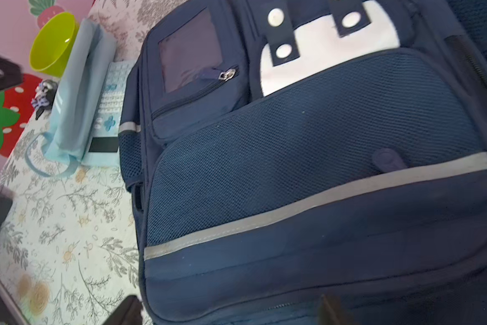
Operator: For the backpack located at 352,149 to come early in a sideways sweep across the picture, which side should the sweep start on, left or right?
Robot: right
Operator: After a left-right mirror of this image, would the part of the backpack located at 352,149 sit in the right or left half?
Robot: left
